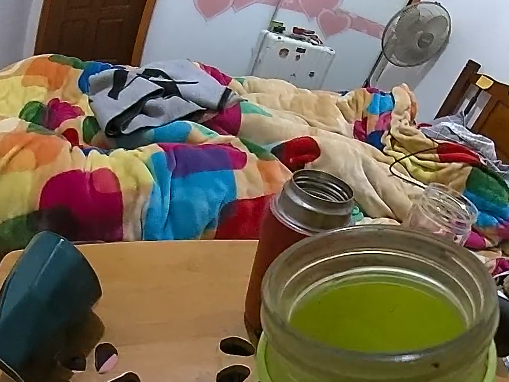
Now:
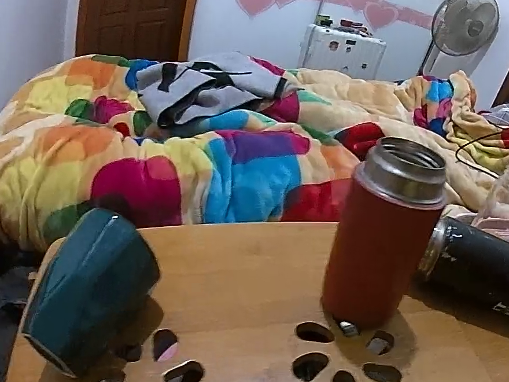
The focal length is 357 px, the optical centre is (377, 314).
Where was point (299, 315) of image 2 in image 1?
[226, 329]
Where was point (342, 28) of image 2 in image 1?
[293, 35]
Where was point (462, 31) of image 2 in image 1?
[412, 43]
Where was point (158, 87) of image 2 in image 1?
[108, 93]
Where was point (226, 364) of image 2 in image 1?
[160, 375]
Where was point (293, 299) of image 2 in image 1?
[222, 313]
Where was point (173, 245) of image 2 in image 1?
[115, 261]
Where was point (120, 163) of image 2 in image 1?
[67, 174]
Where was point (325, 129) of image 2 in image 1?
[264, 142]
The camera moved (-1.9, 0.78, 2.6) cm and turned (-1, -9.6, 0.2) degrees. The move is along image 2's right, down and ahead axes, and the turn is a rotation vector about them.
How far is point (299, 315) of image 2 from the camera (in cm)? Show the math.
Match in image 1: (226, 329)
Lens distortion: too large to triangulate
Depth by eye ≈ 25.6 cm
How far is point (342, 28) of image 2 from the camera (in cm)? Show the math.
Match in image 1: (293, 35)
Lens distortion: too large to triangulate
Depth by eye ≈ 128.3 cm
